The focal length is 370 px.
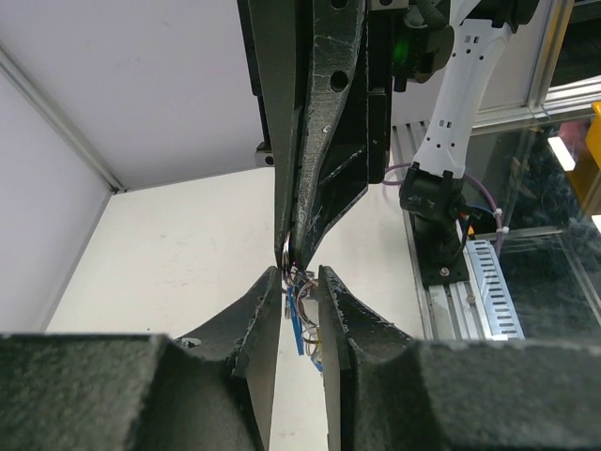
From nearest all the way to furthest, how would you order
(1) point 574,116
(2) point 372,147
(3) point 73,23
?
(2) point 372,147 → (3) point 73,23 → (1) point 574,116

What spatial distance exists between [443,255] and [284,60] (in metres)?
0.50

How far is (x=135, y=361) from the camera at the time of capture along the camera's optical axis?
0.109ft

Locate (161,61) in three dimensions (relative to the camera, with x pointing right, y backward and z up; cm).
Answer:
(-27.1, -70.6, 32.4)

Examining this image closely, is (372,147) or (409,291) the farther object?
(409,291)

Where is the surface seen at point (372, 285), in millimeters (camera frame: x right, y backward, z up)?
(115, -591, -90)

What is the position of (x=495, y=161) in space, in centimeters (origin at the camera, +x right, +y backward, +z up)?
(36.5, -68.7, 12.8)

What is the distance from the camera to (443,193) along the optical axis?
0.50m

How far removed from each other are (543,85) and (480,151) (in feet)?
0.60

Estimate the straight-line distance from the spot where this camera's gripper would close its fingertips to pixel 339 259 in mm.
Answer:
493

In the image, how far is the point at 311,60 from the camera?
0.16m

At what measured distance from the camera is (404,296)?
56.6cm

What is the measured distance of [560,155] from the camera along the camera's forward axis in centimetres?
65.5

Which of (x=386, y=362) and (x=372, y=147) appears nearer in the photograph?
(x=386, y=362)

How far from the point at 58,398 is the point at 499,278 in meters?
0.61

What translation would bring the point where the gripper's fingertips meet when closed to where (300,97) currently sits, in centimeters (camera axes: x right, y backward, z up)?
(0.0, -0.9, 7.5)

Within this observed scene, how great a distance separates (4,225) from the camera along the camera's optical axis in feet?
2.27

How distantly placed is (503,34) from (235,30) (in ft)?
1.43

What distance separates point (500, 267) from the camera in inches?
21.84

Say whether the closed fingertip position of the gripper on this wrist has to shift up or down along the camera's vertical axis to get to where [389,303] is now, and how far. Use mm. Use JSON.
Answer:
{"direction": "down", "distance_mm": 95}

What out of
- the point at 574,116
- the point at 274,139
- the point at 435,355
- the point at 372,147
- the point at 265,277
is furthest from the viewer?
the point at 574,116

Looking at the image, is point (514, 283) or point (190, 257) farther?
point (190, 257)

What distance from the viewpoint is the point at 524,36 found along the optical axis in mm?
653

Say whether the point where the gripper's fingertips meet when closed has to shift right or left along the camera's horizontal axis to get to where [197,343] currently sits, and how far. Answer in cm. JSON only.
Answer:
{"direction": "left", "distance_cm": 2.1}

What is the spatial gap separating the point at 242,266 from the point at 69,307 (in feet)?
1.22

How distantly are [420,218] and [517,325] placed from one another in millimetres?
199

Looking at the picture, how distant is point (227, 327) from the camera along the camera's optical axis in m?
0.09
